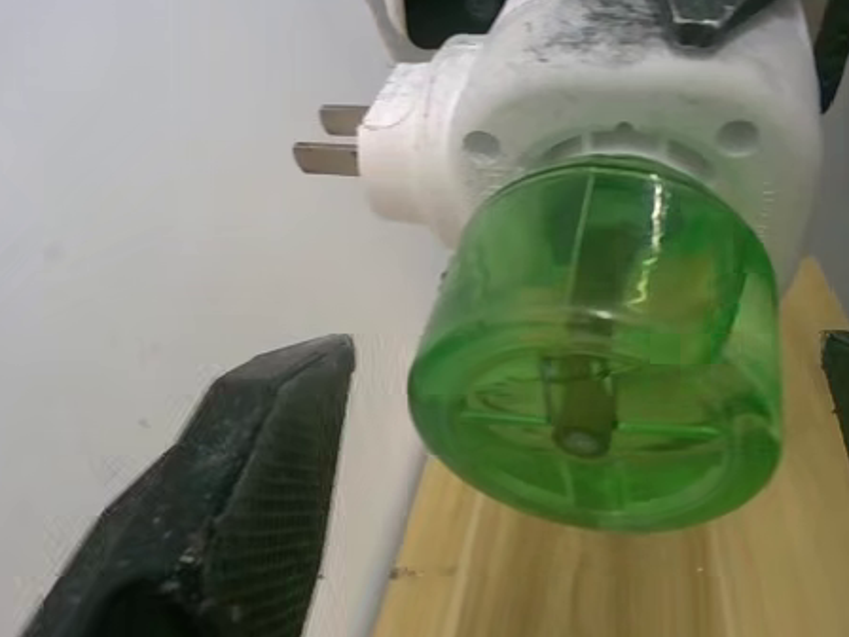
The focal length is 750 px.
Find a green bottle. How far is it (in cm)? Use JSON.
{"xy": [594, 374], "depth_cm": 8.7}
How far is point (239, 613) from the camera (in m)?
0.064
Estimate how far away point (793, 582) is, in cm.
32.3
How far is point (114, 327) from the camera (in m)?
0.350
